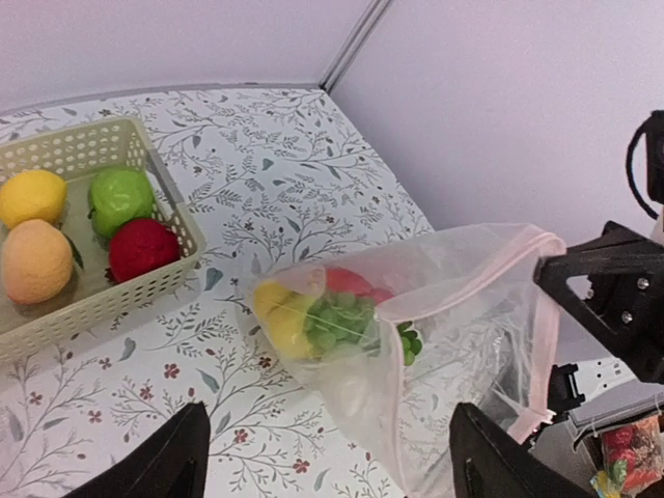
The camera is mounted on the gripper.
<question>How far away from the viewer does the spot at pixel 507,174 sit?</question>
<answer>59.8 centimetres, roughly.</answer>
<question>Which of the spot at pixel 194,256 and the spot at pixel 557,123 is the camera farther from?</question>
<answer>It's the spot at pixel 557,123.</answer>
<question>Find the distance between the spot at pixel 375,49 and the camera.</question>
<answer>Maybe 71.4 centimetres.</answer>
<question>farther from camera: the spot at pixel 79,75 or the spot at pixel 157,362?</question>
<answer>It's the spot at pixel 79,75.</answer>
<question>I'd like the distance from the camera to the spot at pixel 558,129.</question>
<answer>That's 50.5 centimetres.</answer>
